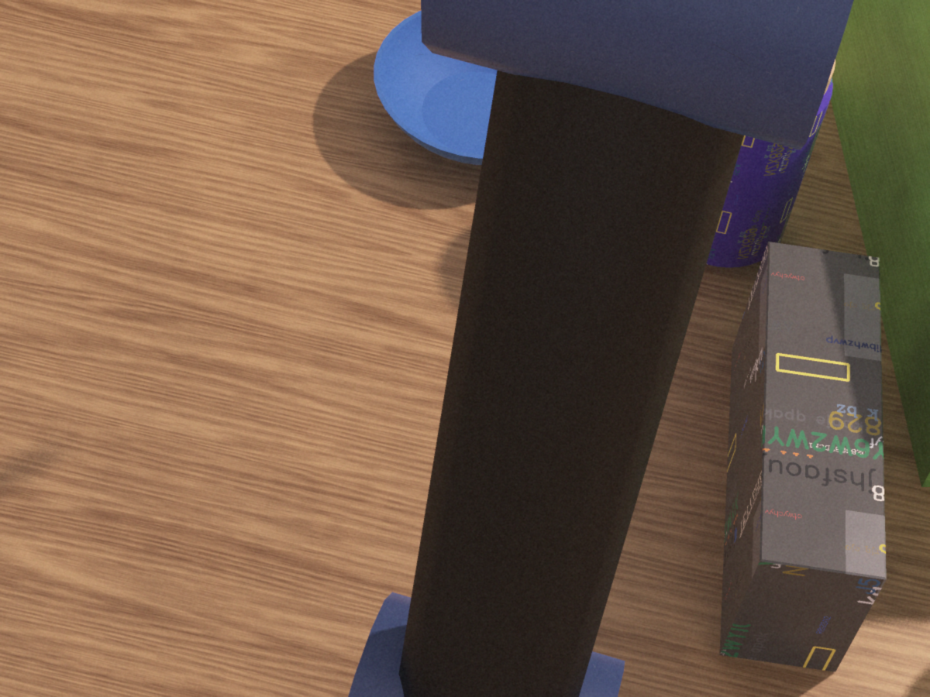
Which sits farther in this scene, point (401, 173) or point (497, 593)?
point (401, 173)

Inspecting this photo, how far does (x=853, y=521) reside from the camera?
0.832 metres

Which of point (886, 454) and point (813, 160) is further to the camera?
point (813, 160)

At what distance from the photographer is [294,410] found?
0.959 m

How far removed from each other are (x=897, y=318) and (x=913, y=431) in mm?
67

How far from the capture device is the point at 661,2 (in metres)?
0.414

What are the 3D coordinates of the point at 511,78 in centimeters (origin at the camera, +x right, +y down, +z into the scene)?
(1.2, -7.0, 46.9)

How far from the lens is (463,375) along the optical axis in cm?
54.7

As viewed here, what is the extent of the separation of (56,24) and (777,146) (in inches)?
17.97

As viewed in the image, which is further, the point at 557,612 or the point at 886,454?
the point at 886,454

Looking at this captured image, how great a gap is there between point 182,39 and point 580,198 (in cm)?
69.1

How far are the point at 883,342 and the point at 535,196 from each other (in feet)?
1.907

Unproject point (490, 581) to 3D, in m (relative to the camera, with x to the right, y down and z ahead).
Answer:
(0.009, 0.077, 0.594)

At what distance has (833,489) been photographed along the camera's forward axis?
2.763 ft

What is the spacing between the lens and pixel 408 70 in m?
1.093

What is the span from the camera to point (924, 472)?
958 mm

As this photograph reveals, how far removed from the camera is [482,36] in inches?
17.23
